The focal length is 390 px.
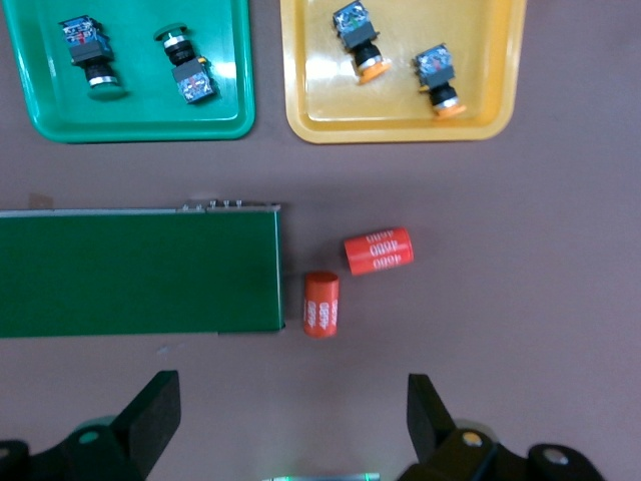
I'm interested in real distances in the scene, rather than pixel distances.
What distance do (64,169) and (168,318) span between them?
226mm

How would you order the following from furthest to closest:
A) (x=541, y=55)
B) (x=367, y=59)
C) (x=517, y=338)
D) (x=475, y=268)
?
(x=517, y=338)
(x=475, y=268)
(x=541, y=55)
(x=367, y=59)

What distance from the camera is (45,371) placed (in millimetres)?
561

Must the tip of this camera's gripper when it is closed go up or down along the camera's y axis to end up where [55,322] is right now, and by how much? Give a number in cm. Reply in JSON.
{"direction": "down", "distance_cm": 3.6}

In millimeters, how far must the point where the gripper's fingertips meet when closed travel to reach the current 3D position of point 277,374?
443

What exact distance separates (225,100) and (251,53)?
0.202 ft

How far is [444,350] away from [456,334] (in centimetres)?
3.1

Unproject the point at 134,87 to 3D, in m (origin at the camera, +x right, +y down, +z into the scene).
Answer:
(-0.222, -0.182, 0.453)

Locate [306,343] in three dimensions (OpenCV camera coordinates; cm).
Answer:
(-2.4, 14.8, 56.7)

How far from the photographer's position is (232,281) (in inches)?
18.00

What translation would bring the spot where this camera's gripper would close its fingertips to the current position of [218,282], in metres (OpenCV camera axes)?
(-0.112, -0.013, 0.292)

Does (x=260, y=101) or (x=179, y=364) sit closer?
(x=260, y=101)

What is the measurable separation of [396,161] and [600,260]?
0.333m

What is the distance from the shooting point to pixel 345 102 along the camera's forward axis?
0.468 metres

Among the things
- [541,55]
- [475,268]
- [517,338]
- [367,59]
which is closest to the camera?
[367,59]

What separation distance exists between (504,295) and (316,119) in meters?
0.361

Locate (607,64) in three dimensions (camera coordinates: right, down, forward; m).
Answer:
(0.346, -0.216, 0.467)

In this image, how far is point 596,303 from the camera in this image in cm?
56.8

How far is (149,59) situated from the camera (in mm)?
445

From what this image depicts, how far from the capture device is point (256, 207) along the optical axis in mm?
436

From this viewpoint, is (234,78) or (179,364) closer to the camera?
(234,78)

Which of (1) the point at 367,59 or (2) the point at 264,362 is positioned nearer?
(1) the point at 367,59

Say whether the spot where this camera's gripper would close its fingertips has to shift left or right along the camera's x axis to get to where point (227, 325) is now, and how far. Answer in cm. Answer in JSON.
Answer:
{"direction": "left", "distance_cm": 10.5}

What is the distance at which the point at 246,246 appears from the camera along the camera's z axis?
1.462 feet

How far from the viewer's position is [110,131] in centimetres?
44.7

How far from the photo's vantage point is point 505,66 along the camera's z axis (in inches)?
17.39

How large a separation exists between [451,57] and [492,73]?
6.2 cm
